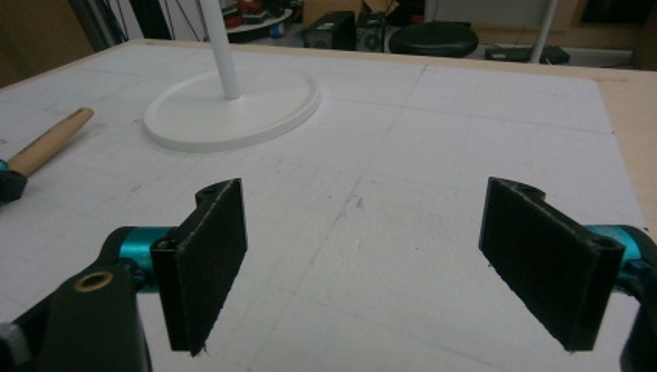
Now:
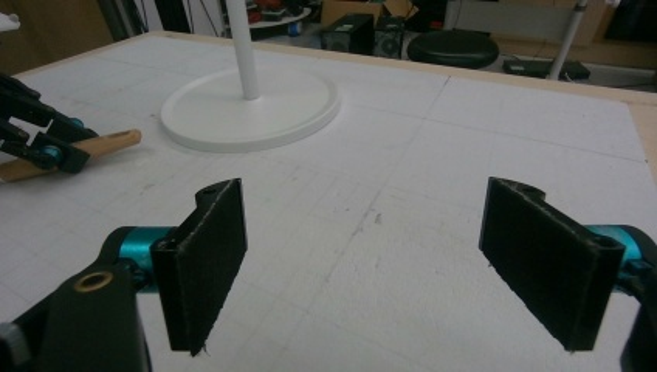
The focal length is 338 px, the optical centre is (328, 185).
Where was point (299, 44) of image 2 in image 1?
[282, 44]
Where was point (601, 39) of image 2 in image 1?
[579, 23]
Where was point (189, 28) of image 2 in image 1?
[170, 35]
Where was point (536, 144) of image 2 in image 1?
[510, 124]
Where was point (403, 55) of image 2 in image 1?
[386, 49]
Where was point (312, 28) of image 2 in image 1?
[294, 29]
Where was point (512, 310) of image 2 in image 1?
[488, 278]
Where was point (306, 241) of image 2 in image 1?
[290, 228]
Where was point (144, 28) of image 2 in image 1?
[124, 37]
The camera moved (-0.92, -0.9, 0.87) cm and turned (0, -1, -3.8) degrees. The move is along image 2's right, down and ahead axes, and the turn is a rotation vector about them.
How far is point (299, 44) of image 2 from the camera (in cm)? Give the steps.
Match in image 1: (282, 44)
Lens distortion: small
Without the rotation = (282, 44) rotated by (0, 1, 3.8) degrees = (297, 42)
Shift in x = 297 − 299 = -2 px, too small to triangulate
Depth ≈ 273.8 cm
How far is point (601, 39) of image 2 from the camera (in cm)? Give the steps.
Match in image 1: (579, 23)
Lens distortion: small
Without the rotation = (579, 23) rotated by (0, 1, 3.8) degrees = (599, 38)
Shift in x = 599 − 601 = -2 px, too small to triangulate
Depth ≈ 203.6 cm
